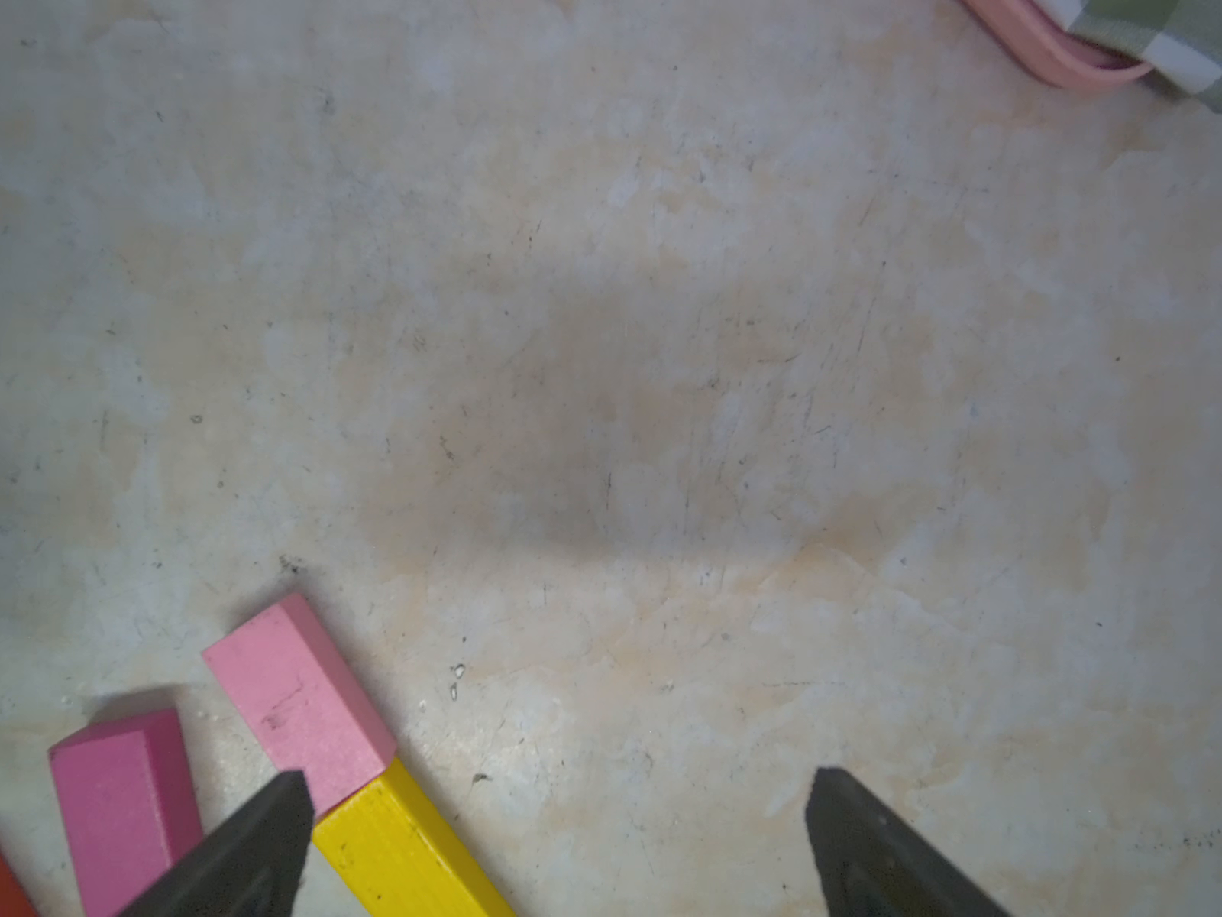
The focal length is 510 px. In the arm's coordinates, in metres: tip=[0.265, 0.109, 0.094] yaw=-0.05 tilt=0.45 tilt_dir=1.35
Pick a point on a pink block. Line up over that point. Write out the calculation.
Pink block: pixel (276, 663)
Spot straight below the gripper: (549, 632)
Offset right in the image ≈ -0.083 m
Offset up in the image ≈ -0.003 m
Image right, in the arm's axes = (cos(yaw), sin(yaw)) = (cos(-0.05), sin(-0.05)) = (0.999, -0.050)
Image up, in the arm's axes = (-sin(yaw), cos(yaw)) = (0.050, 0.999)
Move = offset right * image right + offset up * image up = -0.083 * (0.999, -0.050) + (-0.003) * (0.050, 0.999) = (-0.083, 0.001) m
New position = tip + move = (0.265, 0.109) + (-0.083, 0.001) = (0.182, 0.110) m
Length of the move = sqrt((-0.083)^2 + 0.001^2) = 0.083 m
Lined up before the move (within 0.02 m)? 0.083 >= 0.02, so no
